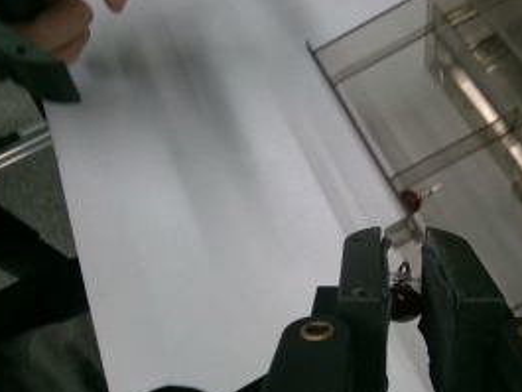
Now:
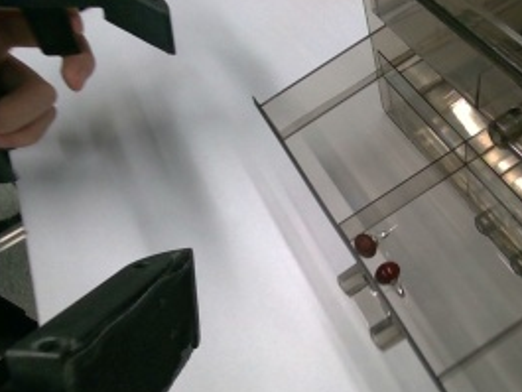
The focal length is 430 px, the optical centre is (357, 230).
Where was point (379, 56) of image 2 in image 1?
[433, 8]
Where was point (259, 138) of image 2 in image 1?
[295, 81]
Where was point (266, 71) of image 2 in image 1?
[304, 9]
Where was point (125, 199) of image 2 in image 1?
[157, 132]
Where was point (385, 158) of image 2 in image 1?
[423, 114]
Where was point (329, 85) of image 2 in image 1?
[382, 36]
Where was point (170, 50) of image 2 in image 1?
out of view
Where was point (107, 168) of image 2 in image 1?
[137, 97]
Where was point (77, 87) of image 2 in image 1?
[118, 9]
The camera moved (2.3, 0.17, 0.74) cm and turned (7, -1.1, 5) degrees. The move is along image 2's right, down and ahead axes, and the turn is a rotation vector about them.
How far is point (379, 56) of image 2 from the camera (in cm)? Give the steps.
In image 1: (433, 8)
Lens distortion: small
Corrected for the turn = (433, 8) rotated by (-7, 1.1, -5) degrees = (421, 65)
Disparity in x = 421 - 379 = 42 px
Pixels from centre = 421 - 357 = 64 px
Depth = (focal length * move right - pixels from centre * move ahead) / disparity = (430 * 2.3 - 64 * 0.74) / 42 = (989 - 47.36) / 42 = 941.64 / 42 = 22.4 cm
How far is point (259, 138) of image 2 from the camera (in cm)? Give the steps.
In image 1: (295, 81)
Lens distortion: small
Corrected for the turn = (295, 81) rotated by (-7, 1.1, -5) degrees = (295, 143)
Disparity in x = 295 - 259 = 36 px
Pixels from centre = 295 - 357 = -62 px
Depth = (focal length * move right - pixels from centre * move ahead) / disparity = (430 * 2.3 - (-62) * 0.74) / 36 = (989 - (-45.88)) / 36 = 1034.88 / 36 = 28.7 cm
